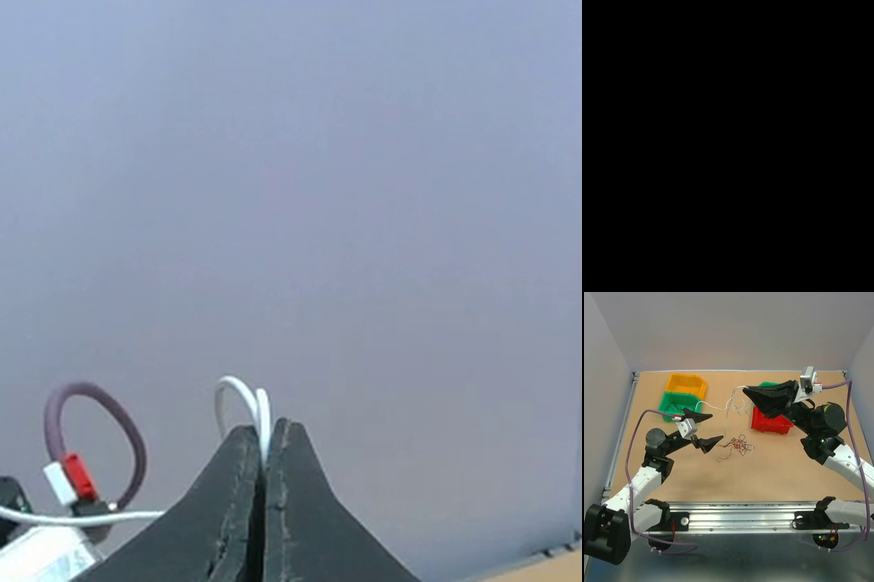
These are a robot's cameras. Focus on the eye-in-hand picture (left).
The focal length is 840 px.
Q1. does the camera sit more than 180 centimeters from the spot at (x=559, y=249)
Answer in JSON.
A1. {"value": false}

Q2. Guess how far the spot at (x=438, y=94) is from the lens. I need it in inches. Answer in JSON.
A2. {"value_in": 31.3}

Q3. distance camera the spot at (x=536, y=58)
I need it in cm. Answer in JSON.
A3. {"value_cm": 82.4}

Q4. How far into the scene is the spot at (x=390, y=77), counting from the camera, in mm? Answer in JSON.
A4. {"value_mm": 775}

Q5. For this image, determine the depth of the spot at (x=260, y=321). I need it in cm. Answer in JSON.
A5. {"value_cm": 78.3}

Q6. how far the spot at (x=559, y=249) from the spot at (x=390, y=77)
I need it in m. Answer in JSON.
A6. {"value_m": 0.270}

